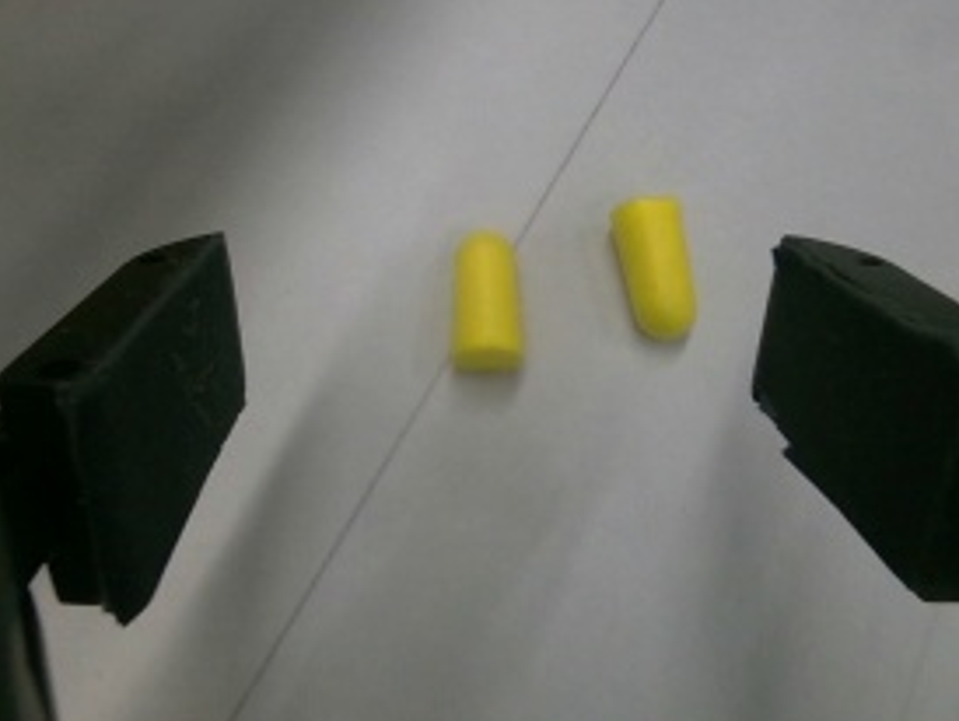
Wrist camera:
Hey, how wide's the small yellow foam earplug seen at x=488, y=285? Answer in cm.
roughly 1.0 cm
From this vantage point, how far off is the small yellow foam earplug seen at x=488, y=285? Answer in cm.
Looks like 13.0 cm.
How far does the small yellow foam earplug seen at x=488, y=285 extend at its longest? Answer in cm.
About 2.4 cm, I think.
